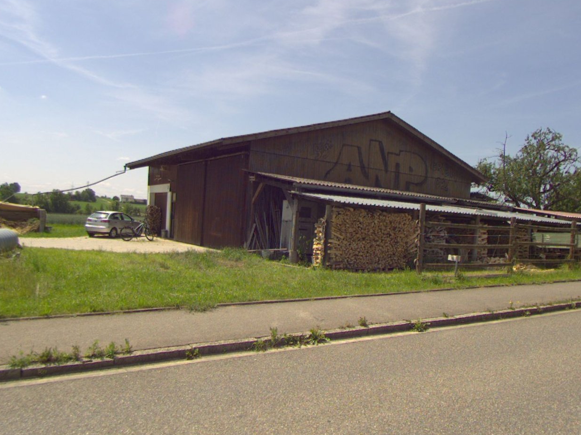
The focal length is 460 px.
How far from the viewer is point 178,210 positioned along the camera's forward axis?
25.3 m

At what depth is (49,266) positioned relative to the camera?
32.9 feet

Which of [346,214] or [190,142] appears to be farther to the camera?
[190,142]

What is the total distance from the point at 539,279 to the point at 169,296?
10.2 meters

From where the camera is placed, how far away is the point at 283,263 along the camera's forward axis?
1421 cm

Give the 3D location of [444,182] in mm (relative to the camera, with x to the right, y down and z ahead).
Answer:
(8682, -1873, 26880)

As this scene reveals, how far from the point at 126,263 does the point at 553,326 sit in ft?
30.5

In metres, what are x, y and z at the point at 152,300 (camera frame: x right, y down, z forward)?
(-2.11, 1.22, 6.93)

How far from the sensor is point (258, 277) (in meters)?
9.88

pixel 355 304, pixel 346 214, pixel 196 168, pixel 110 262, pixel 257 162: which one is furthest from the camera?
pixel 196 168

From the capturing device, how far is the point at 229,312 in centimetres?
678

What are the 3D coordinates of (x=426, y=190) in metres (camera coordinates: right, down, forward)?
(6.92, -1.33, 24.16)

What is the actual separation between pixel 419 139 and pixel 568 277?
13.1m

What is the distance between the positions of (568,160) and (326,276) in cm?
3198

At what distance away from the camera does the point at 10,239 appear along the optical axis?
11455 mm

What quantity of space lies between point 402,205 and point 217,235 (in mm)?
8658

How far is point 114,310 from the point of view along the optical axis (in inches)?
251

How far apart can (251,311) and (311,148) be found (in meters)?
15.3

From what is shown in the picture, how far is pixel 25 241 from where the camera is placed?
18.0 m

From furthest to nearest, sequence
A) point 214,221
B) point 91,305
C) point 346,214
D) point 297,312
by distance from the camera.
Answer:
point 214,221 → point 346,214 → point 297,312 → point 91,305

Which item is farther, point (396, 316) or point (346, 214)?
point (346, 214)

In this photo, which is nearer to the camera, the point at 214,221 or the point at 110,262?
the point at 110,262

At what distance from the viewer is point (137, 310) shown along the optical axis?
6.41m
